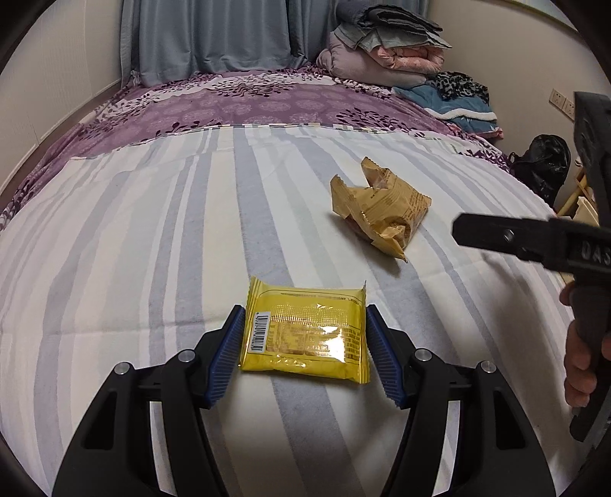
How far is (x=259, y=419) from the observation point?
0.314 ft

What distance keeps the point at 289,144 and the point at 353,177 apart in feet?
0.383

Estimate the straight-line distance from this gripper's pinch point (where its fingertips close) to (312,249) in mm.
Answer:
55

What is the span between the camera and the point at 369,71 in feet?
3.030

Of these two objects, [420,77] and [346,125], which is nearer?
[346,125]

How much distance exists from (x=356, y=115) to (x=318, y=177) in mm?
540

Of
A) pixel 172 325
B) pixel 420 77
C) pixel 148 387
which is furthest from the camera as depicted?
pixel 420 77

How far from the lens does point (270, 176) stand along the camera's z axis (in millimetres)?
241

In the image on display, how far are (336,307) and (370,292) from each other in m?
0.044

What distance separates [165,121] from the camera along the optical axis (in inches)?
20.13

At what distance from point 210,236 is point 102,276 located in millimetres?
101

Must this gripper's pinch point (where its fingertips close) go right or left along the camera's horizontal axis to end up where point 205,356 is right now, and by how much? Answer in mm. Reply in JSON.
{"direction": "left", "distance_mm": 37}

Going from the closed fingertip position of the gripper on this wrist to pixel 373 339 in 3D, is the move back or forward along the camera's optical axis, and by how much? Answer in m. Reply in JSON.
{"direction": "back", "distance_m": 0.030}

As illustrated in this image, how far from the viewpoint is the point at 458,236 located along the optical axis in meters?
0.111

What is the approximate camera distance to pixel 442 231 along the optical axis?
200 millimetres

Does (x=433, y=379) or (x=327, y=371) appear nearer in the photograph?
(x=433, y=379)

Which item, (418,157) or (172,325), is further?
(418,157)

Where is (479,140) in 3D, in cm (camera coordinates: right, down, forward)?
(83.7, -52.4, 79.0)

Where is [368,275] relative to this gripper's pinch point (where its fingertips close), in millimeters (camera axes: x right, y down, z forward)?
(46, -17, 29)

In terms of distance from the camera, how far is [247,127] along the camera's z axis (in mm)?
476

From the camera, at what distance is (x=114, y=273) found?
14.0 centimetres

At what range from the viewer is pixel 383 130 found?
1.936ft

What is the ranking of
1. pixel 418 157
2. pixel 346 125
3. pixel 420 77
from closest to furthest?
pixel 418 157 → pixel 346 125 → pixel 420 77

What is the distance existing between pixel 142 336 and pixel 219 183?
17.2 cm

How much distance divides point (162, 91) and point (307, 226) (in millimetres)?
1081

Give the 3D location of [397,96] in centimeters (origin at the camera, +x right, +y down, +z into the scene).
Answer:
(47.4, -77.6, 92.9)

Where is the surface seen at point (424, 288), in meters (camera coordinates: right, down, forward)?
(0.089, 0.028, 0.156)
